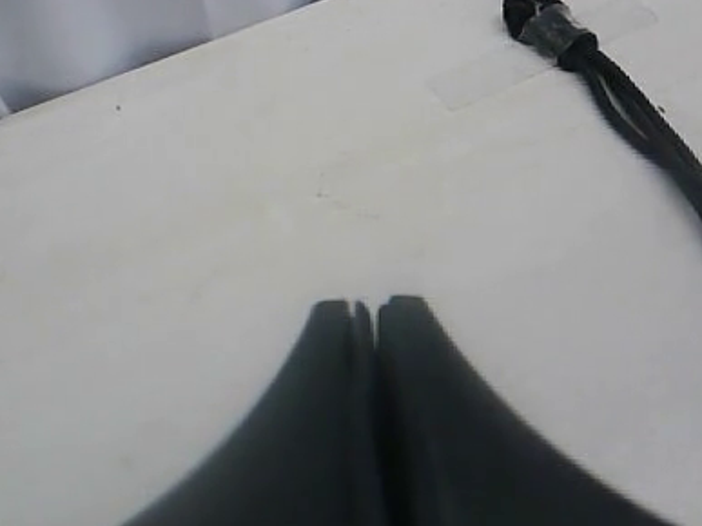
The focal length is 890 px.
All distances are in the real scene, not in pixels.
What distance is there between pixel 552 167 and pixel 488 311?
9.6 cm

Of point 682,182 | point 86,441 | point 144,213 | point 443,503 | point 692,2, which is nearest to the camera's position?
point 443,503

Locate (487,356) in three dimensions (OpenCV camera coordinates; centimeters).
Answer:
(6.1, 4.1, 40.6)

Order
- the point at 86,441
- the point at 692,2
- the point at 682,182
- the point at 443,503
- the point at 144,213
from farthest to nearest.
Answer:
1. the point at 692,2
2. the point at 144,213
3. the point at 682,182
4. the point at 86,441
5. the point at 443,503

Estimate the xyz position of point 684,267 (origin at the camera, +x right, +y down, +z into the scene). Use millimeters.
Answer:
(156, 2, 420)

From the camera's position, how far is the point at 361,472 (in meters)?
0.077

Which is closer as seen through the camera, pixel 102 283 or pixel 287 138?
pixel 102 283

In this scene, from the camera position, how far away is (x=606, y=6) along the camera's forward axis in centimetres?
53.7

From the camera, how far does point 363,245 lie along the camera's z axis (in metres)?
0.453

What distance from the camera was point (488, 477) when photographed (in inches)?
2.94

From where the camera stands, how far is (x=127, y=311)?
44.8 centimetres

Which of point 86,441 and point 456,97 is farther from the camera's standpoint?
point 456,97

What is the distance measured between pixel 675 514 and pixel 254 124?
0.299 metres

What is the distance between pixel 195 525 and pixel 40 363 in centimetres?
39.4

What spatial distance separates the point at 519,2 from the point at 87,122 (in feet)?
0.891

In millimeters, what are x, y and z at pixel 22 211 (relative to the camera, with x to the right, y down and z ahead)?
(-181, -29, 498)

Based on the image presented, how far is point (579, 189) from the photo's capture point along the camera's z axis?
0.455m

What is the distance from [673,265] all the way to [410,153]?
0.149 metres

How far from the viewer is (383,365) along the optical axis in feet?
0.333

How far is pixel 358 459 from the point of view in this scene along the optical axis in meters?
0.082

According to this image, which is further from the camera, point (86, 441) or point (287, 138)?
point (287, 138)

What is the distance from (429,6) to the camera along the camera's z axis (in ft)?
1.836

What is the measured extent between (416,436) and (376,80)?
45.8 cm
